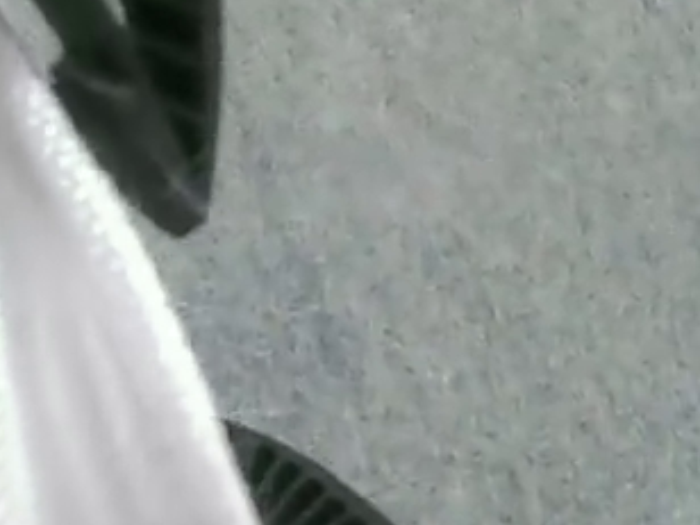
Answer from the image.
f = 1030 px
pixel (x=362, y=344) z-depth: 14.2 in.
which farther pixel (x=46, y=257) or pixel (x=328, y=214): Pixel (x=328, y=214).
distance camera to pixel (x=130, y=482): 3.2 in.
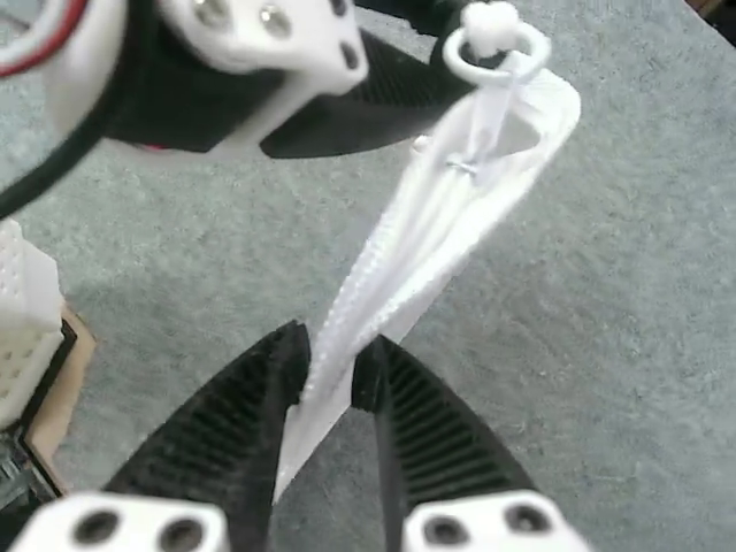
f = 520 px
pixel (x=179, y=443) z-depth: 3.5 in.
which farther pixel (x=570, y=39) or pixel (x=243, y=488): Pixel (x=570, y=39).
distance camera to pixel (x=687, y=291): 13.4 in.
